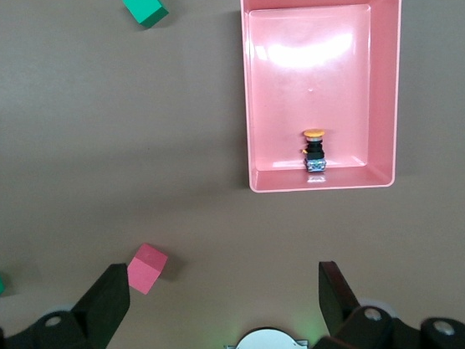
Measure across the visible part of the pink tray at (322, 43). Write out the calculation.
True size: about 25.6 cm
Edge pixels: (246, 90), (397, 82)
Apparent size = sqrt((397 - 246)^2 + (90 - 82)^2) = 151 px
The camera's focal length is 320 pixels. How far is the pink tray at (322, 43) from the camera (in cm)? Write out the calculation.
Depth = focal length * true size / apparent size = 320 * 25.6 / 151 = 54.3 cm
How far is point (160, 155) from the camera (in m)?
0.638
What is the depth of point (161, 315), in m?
0.718
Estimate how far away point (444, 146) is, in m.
0.621
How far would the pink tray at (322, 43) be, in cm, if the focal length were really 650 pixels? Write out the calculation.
Depth = focal length * true size / apparent size = 650 * 25.6 / 151 = 110.2 cm
